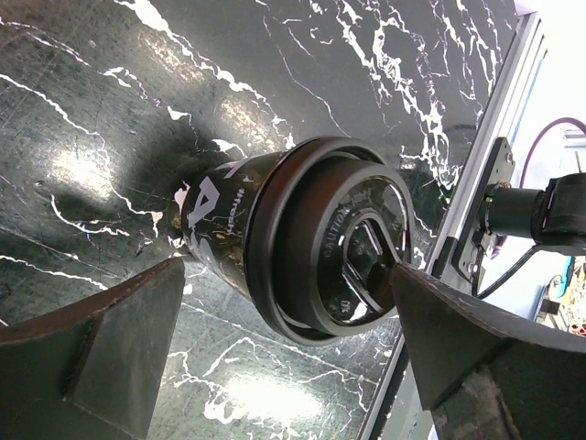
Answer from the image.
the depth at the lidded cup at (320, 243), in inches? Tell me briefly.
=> The range from the camera to the lidded cup at (320, 243) is 4.8 in.
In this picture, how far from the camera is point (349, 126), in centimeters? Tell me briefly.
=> Point (349, 126) sits 29.3 cm from the camera.
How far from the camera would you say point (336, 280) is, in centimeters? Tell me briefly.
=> Looking through the camera, point (336, 280) is about 13.5 cm away.
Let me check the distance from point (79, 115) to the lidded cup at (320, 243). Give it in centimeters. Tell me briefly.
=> The vector from point (79, 115) to the lidded cup at (320, 243) has a length of 13.4 cm.
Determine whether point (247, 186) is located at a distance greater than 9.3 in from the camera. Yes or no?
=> No.
